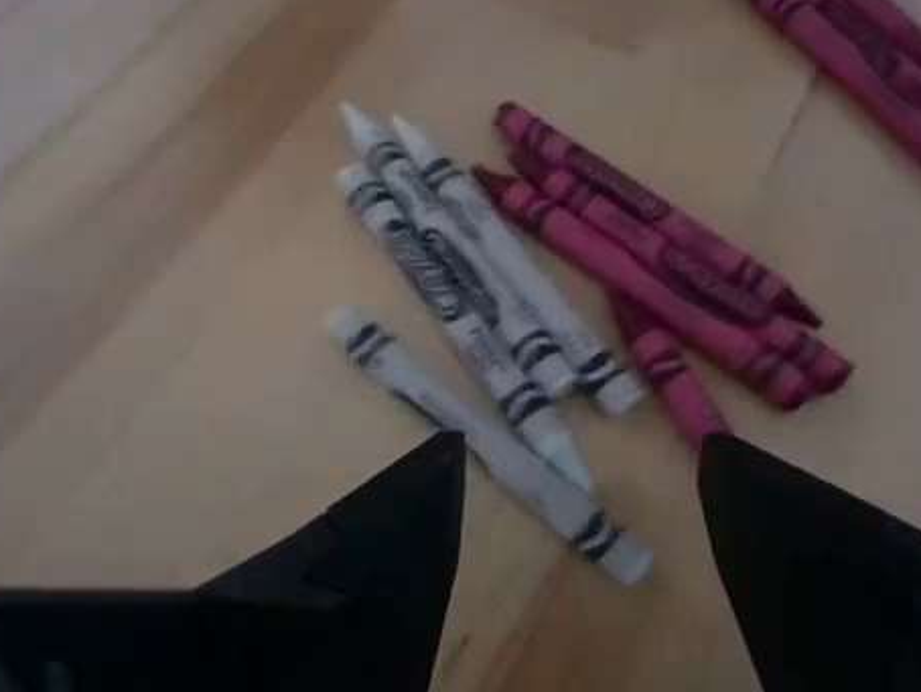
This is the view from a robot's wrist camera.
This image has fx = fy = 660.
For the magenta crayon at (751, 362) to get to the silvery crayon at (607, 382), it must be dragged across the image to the left.
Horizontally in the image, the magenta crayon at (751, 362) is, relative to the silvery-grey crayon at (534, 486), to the right.
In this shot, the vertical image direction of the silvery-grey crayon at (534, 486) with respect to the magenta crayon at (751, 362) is down.
